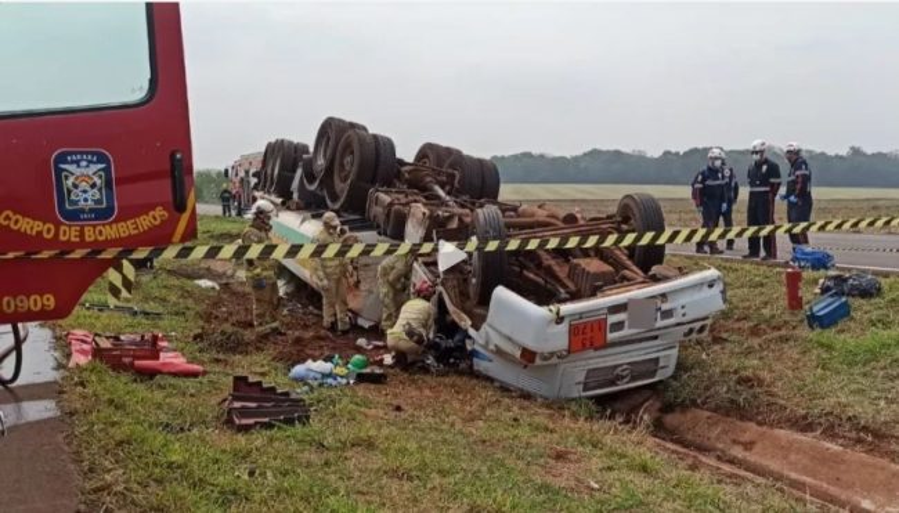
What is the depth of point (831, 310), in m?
6.977
